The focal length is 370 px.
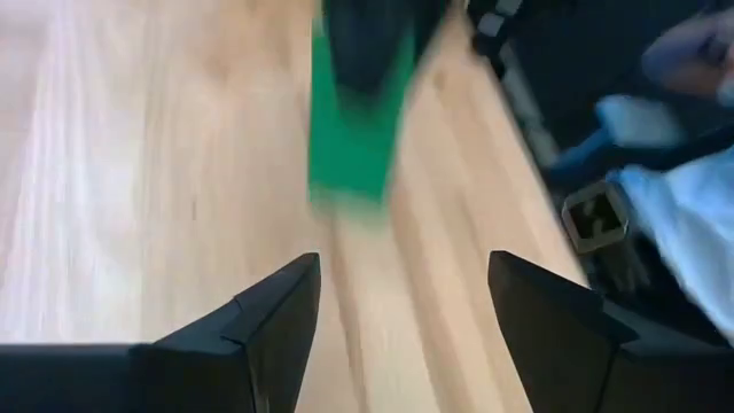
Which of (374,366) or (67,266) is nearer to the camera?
(67,266)

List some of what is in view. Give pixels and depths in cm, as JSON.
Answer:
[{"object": "green block", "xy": [349, 126], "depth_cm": 11.6}]

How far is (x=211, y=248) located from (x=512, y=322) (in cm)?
14.9

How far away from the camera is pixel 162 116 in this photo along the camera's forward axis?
0.682ft

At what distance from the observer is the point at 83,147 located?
0.593 feet

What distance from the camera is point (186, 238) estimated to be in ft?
0.602

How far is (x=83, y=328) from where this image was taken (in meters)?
0.149

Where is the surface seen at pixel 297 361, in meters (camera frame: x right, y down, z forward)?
(-0.016, 0.034, 0.084)

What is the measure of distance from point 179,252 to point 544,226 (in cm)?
28.5

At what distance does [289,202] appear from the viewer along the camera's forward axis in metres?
0.219

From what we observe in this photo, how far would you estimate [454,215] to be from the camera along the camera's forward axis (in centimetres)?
27.8

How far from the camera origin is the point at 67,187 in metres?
0.170

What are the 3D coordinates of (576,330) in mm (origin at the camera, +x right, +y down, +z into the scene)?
(38, 22, 68)

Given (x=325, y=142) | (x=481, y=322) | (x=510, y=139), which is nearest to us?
(x=325, y=142)

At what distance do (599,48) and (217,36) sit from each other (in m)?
2.167

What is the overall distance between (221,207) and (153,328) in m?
0.068

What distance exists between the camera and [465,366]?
8.74 inches

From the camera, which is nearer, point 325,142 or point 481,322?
point 325,142
